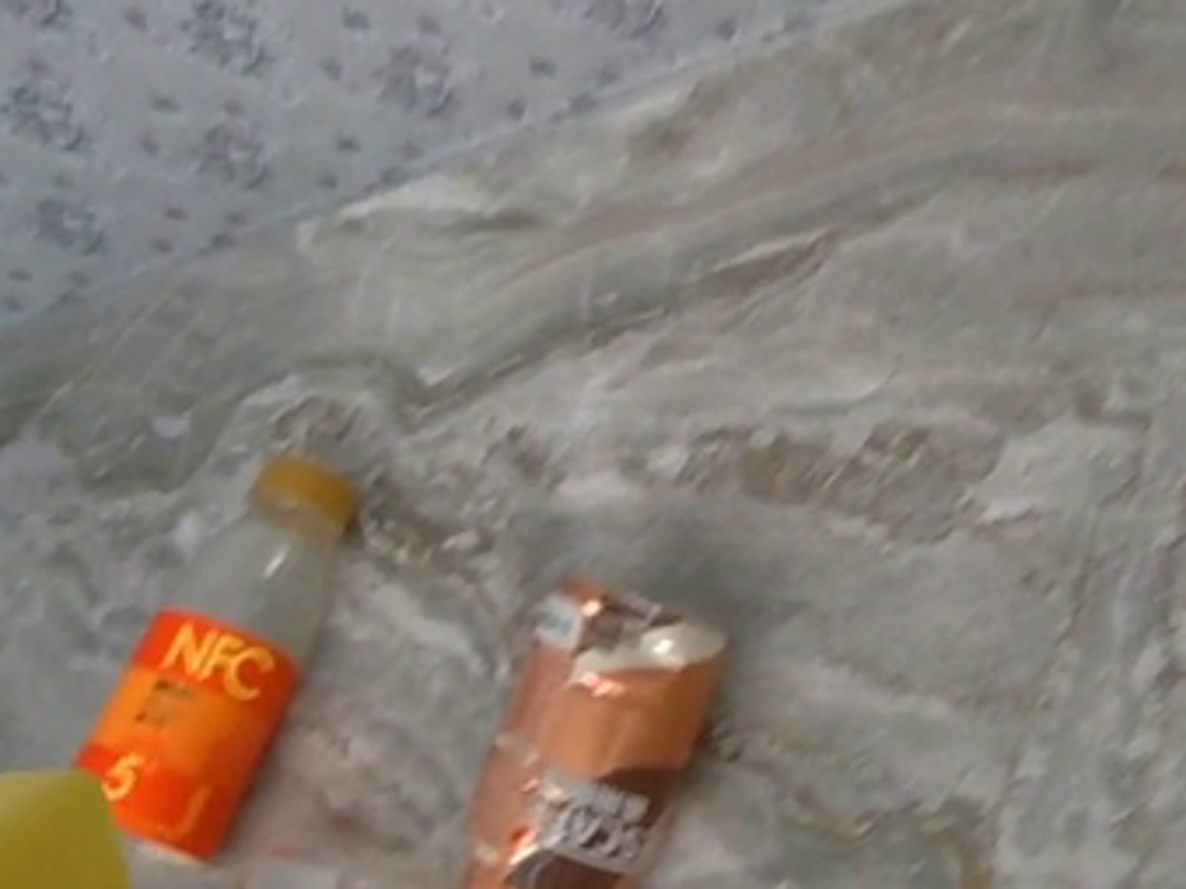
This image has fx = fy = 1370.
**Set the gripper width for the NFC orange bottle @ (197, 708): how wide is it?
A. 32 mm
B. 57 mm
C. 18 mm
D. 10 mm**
B

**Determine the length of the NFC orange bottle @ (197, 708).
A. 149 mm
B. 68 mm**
A

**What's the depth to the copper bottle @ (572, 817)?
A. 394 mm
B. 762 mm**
A

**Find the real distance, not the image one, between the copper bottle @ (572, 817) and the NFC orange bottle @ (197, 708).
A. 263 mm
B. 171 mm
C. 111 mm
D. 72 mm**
B

